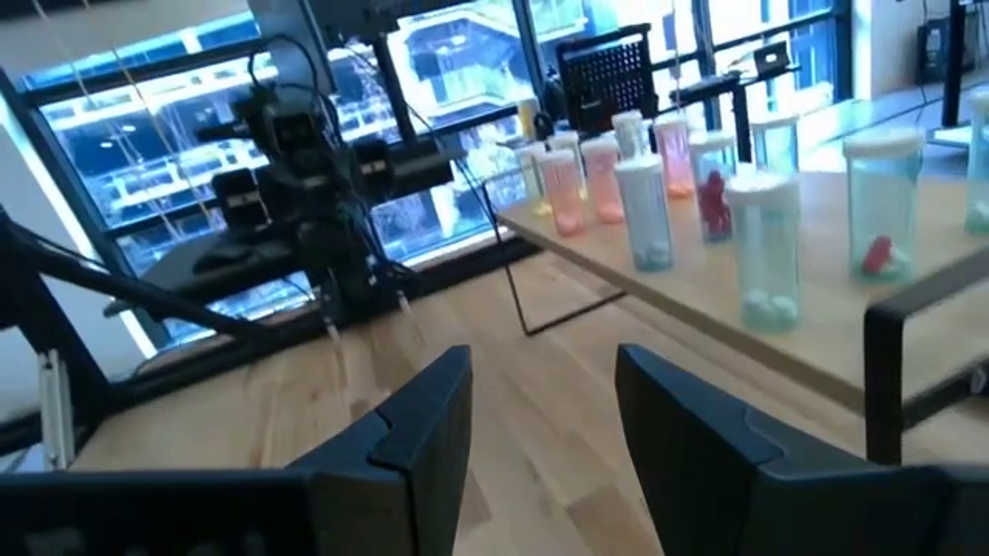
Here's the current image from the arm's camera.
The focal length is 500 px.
Q: I want to know how far the white cap at (x=893, y=141) is from the camera. [centimeters] Round it. Format: JSON
A: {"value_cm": 20}
Q: Estimate the camera's range to the pink bottle at (x=598, y=149). [centimeters] Round it. Format: JSON
A: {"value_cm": 36}
Q: how far is the white cap at (x=893, y=141) off the gripper centerline, left or right, in centimeters? Round it. Format: JSON Positive means right.
A: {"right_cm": 14}
Q: up or down in the cam view to aim at the white cap at (x=893, y=141)
Format: JSON
A: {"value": "up"}
Q: Does the direction the gripper faces take it within 4 cm of the pink bottle at (x=598, y=149)? Format: JSON
A: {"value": false}
